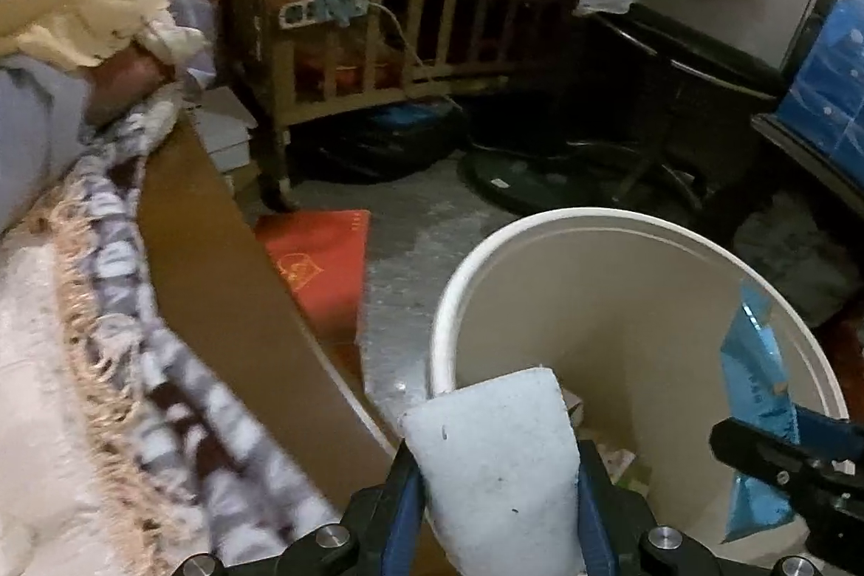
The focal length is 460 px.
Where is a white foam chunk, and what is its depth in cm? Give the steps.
Pixel: (493, 447)
Opposite edges: (430, 517), (577, 469)
Size in the image = √((577 - 430)² + (517 - 469)²) = 155 px
True size ≈ 3.8 cm
Depth = focal length × true size / size in the image = 460 × 3.8 / 155 = 11.3 cm
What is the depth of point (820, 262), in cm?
72.4
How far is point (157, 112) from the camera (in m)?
0.260
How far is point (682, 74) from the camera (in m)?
0.792
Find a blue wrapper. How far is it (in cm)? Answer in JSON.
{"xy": [755, 390], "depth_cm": 17.0}
